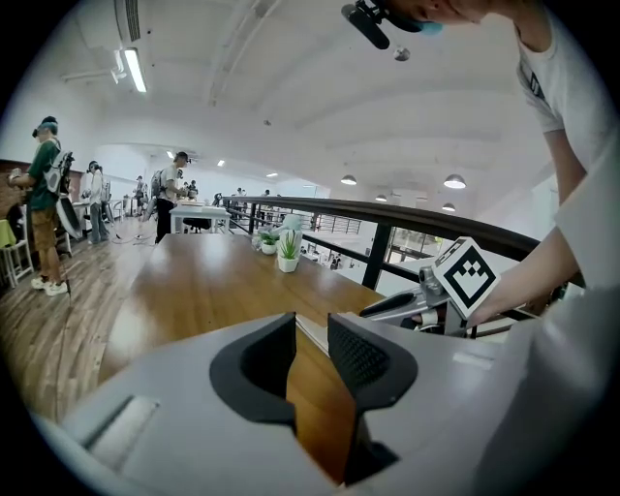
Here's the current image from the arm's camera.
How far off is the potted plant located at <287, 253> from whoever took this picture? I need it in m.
0.47
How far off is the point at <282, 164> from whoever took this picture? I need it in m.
4.16
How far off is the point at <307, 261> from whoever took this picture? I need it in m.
0.61
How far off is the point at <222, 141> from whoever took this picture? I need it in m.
2.93
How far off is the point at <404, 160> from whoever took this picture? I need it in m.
3.78
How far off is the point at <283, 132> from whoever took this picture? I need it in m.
3.70
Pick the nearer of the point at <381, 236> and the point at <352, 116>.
point at <381, 236>
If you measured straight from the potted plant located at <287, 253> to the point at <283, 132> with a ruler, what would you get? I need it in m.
4.77
